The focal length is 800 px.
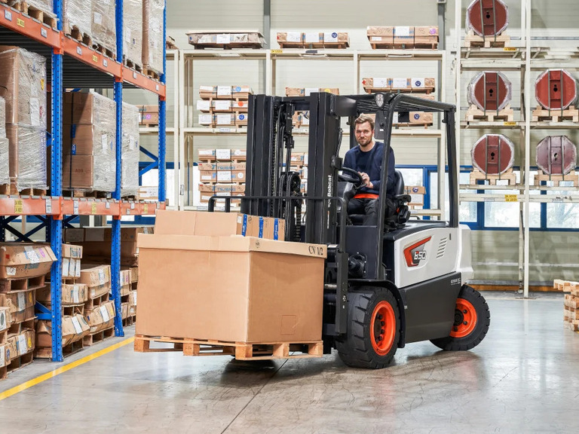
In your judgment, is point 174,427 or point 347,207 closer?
point 174,427

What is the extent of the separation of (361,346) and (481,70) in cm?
1110

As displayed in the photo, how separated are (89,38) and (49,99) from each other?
2.44 feet

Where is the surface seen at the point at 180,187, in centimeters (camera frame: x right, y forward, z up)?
(-211, 1545, 56)

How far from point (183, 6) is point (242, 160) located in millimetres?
4398

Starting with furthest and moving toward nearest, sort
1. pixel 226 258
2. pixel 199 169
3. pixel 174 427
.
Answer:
1. pixel 199 169
2. pixel 226 258
3. pixel 174 427

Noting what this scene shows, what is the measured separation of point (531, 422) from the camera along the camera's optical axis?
5375mm

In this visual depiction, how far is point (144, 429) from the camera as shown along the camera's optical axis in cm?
502

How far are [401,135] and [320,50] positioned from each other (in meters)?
2.23

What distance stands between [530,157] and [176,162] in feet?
23.9

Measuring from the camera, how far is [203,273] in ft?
19.8

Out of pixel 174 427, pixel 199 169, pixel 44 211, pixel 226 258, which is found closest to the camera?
pixel 174 427

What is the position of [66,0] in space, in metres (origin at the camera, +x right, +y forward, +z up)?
(-2.11, 7.54, 2.05)

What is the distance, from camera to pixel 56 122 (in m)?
7.48

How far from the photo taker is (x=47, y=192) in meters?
8.23

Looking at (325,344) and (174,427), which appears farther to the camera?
(325,344)

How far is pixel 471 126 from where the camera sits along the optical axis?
48.5 feet

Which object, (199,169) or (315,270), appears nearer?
(315,270)

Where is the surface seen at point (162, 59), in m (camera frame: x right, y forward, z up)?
(-1.65, 10.33, 2.04)

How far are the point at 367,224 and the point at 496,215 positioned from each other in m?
10.3

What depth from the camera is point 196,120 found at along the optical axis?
683 inches

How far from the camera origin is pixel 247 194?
716 centimetres

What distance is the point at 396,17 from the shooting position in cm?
1694
